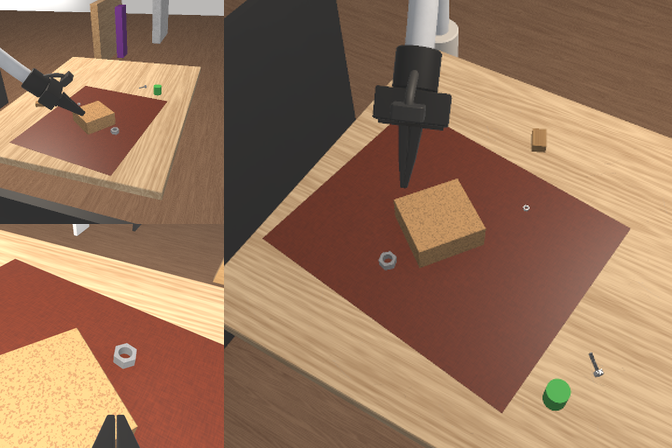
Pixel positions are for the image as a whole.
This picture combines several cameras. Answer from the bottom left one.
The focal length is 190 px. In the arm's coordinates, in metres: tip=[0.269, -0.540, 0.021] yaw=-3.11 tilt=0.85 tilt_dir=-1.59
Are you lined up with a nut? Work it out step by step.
Nut: pixel (126, 351)
Spot straight below the gripper: (114, 436)
Offset right in the image: about 0.017 m
Offset up in the image: about 0.110 m
Image right, in the arm's axes = (cos(yaw), sin(yaw)) = (cos(-3.11), sin(-3.11)) = (-1.000, -0.032)
Image up, in the arm's axes = (-sin(yaw), cos(yaw)) = (0.032, -1.000)
Move = offset right * image right + offset up * image up = 0.017 * (-1.000, -0.032) + 0.110 * (0.032, -1.000) = (-0.013, -0.111) m
Target = tip + move = (0.269, -0.540) + (-0.013, -0.111) = (0.256, -0.651) m
Length of the move = sqrt((-0.013)^2 + (-0.111)^2) = 0.112 m
Lined up (within 0.02 m)? 0.112 >= 0.02, so no
